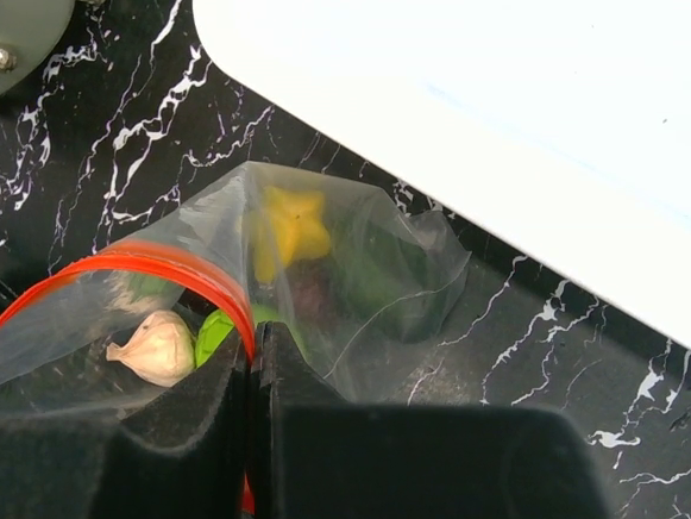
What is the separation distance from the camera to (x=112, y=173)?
0.421m

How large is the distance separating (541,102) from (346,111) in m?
0.167

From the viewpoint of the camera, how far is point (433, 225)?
1.135 feet

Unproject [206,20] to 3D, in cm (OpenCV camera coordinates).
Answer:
(-6.3, -10.8, 22.9)

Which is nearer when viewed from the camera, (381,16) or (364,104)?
(364,104)

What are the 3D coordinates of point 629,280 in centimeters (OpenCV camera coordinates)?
(9.4, 0.7, 18.4)

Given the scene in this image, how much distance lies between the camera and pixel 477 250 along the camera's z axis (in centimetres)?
33.9

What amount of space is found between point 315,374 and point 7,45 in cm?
42.8

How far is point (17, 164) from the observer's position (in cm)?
45.3

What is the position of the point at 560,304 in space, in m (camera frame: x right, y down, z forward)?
(0.128, 0.027, 0.325)

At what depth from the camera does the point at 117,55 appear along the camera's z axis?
418mm

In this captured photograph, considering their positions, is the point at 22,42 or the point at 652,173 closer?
the point at 652,173

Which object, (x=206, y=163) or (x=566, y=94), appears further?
(x=206, y=163)

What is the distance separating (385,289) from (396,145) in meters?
0.153

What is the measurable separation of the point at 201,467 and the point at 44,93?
490 mm

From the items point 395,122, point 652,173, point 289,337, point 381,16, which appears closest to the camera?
point 289,337

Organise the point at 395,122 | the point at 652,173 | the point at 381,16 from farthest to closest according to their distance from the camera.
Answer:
1. the point at 381,16
2. the point at 652,173
3. the point at 395,122

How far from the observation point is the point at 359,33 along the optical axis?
35.3 cm

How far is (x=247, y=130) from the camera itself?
384mm

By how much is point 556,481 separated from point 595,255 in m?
0.171

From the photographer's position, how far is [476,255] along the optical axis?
1.111ft

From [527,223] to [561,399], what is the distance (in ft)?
0.581

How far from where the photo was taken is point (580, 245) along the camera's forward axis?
188 mm
